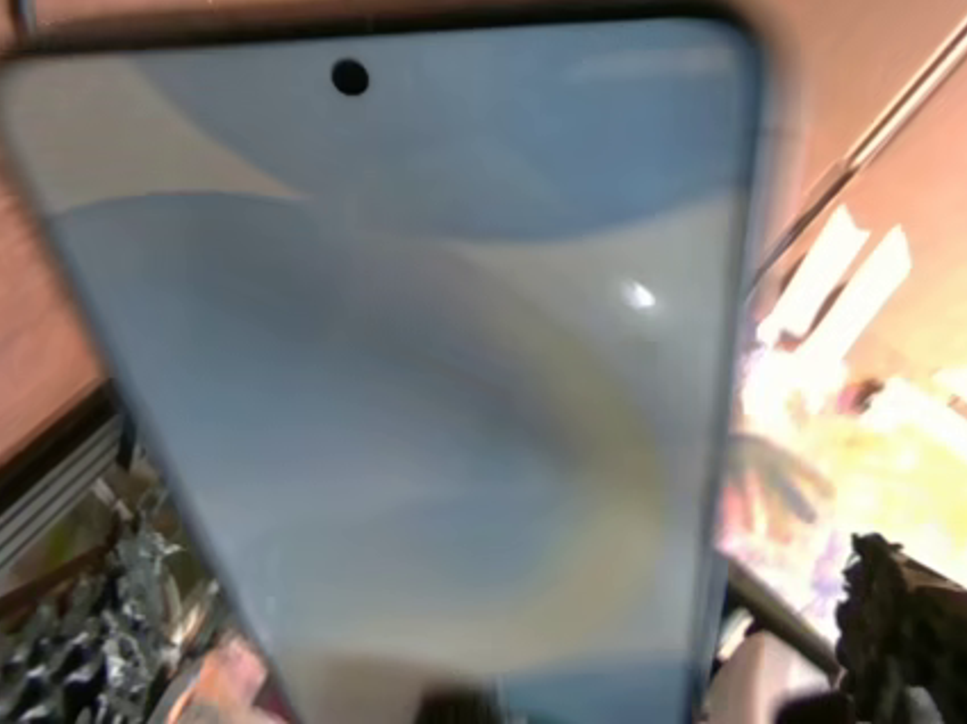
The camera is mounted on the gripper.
Prompt: Is the separation between the phone and the tool tip below 2.5 cm? (yes/no)
Response: No.

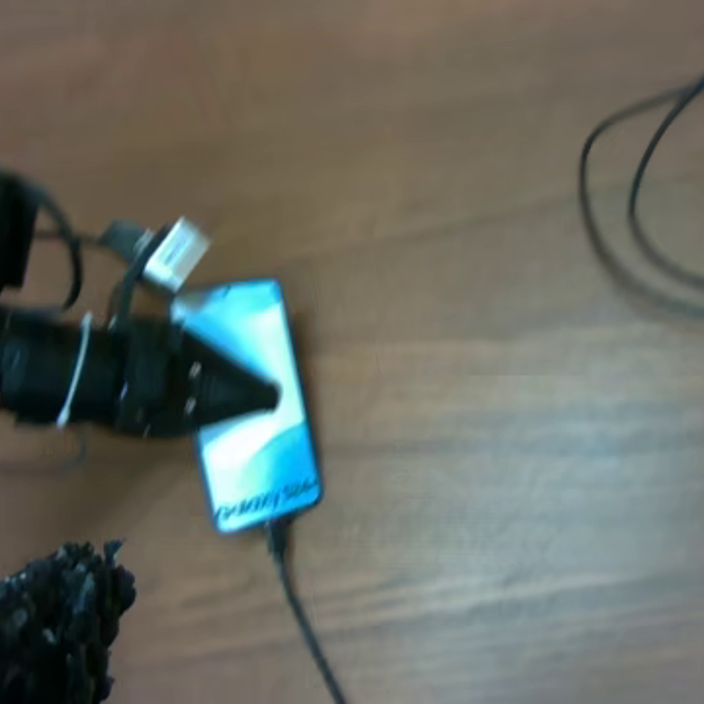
Prompt: Is the separation between the phone located at 255,448 and the tool tip below 20 cm? (yes/no)
Response: No.

